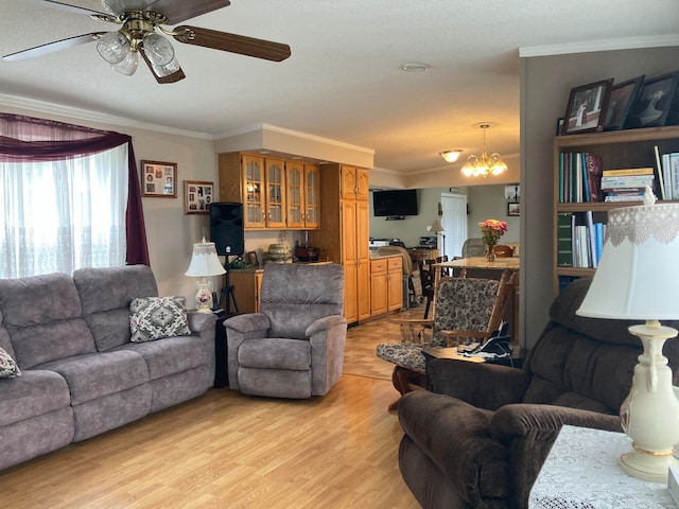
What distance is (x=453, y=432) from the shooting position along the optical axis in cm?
177

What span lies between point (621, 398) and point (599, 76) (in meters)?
2.03

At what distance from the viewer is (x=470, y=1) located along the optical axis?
2.42m

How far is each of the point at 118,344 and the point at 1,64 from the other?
2028mm

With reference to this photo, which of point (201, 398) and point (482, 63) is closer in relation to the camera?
point (482, 63)

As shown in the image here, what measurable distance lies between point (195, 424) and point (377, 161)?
17.7 feet

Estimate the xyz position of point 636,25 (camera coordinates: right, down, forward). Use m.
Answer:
(1.62, -1.25, 2.75)

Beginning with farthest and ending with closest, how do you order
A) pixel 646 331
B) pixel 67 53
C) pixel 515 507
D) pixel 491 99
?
pixel 491 99, pixel 67 53, pixel 515 507, pixel 646 331

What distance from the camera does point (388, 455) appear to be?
299cm

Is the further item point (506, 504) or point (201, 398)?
point (201, 398)

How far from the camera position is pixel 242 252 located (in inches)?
209

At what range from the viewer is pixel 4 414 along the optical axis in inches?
107

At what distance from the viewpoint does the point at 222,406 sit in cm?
387

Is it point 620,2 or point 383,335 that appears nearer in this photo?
point 620,2

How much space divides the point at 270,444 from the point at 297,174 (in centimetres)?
372

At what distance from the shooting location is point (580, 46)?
9.93 feet

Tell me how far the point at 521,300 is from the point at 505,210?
365 inches

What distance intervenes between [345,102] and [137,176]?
2046mm

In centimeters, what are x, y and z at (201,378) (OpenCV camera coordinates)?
(-108, 97, 393)

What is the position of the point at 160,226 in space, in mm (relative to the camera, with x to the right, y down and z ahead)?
(-1784, -281, 5023)

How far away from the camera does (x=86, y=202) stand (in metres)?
4.38

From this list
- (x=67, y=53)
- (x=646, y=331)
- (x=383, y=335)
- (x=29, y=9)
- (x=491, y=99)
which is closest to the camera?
(x=646, y=331)

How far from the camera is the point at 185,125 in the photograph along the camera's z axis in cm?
503
